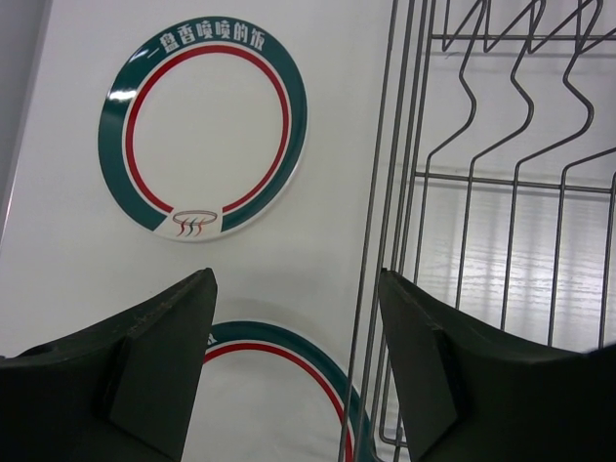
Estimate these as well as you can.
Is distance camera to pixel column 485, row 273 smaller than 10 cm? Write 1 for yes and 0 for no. 0
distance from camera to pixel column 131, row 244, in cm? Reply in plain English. Pixel column 131, row 244 is at a depth of 35.3 cm.
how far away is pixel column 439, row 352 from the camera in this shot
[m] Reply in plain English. Looking through the camera, pixel column 439, row 352 is about 0.076 m away.
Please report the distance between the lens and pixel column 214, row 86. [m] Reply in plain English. The distance between the lens and pixel column 214, row 86 is 0.350 m.
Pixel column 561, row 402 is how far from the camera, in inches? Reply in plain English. The z-distance from the camera to pixel column 561, row 402 is 1.8 in.
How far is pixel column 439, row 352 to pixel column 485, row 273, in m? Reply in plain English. distance from pixel column 439, row 352 to pixel column 485, row 273 is roughly 0.233 m
